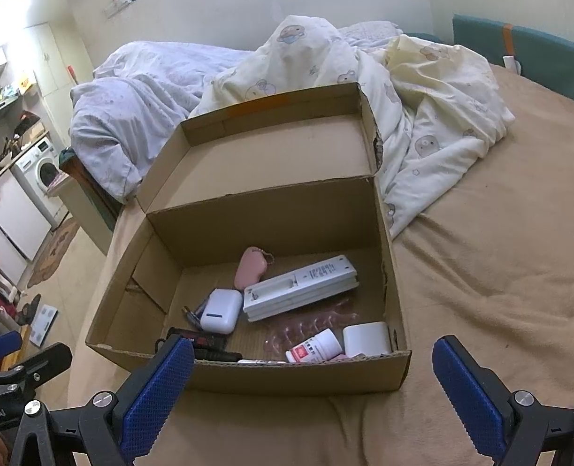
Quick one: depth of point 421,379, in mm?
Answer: 206 millimeters
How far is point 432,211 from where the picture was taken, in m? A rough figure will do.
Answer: 0.34 meters
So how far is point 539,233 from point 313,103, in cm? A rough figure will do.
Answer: 36 centimeters
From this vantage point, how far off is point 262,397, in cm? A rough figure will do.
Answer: 24 centimeters
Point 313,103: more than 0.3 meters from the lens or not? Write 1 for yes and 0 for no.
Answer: 1
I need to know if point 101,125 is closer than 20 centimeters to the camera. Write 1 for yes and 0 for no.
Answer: 0
